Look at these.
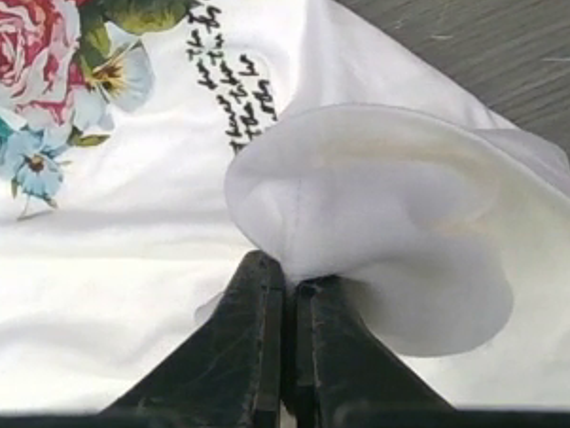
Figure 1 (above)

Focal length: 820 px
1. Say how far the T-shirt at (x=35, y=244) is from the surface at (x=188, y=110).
I get 9.3 centimetres.
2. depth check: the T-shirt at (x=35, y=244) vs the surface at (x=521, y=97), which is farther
The T-shirt at (x=35, y=244) is the farther one.
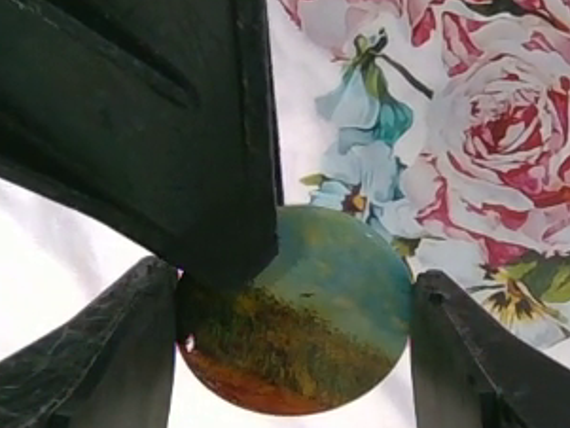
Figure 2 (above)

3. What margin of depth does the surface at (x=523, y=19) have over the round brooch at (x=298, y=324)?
by 10.8 centimetres
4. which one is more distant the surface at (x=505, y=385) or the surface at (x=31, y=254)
Probably the surface at (x=31, y=254).
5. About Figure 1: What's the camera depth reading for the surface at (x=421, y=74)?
I'd say 31.7 centimetres.
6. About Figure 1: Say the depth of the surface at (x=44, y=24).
About 36.3 centimetres.
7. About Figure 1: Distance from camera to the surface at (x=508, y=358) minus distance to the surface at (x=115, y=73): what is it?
Around -5.6 centimetres, I think.
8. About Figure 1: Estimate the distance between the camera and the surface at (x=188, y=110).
I'd estimate 35.9 centimetres.
